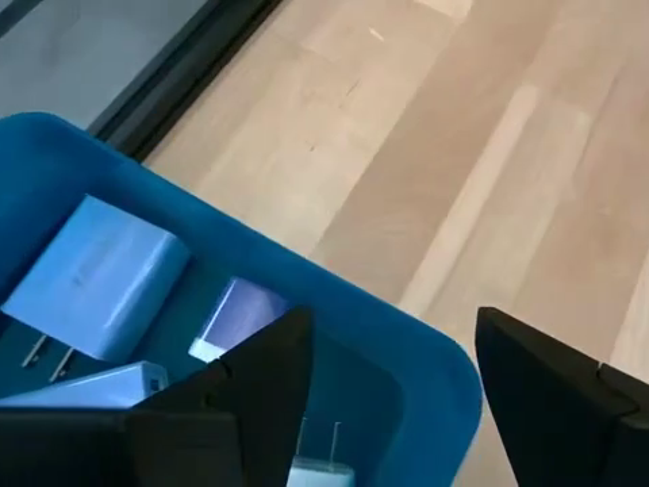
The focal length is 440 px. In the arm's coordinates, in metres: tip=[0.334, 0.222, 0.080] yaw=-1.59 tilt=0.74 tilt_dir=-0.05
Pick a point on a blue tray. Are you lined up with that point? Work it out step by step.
Blue tray: at (395, 386)
Where the gripper would land if it went straight down: (370, 369)
Gap right in the picture ~ 0.011 m
Gap up in the picture ~ -0.007 m
Picture right, in the arm's axes = (cos(yaw), sin(yaw)) = (cos(-1.59), sin(-1.59)) = (-0.019, -1.000)
Picture up, in the arm's axes = (-sin(yaw), cos(yaw)) = (1.000, -0.019)
Move = gap right * picture right + gap up * picture up = 0.011 * (-0.019, -1.000) + (-0.007) * (1.000, -0.019) = (-0.007, -0.011) m
Goal = tip + move = (0.334, 0.222) + (-0.007, -0.011) = (0.327, 0.211) m
Distance to move = sqrt((-0.007)**2 + (-0.011)**2) = 0.013 m
Lined up (within 0.02 m)? 0.013 < 0.02, so yes
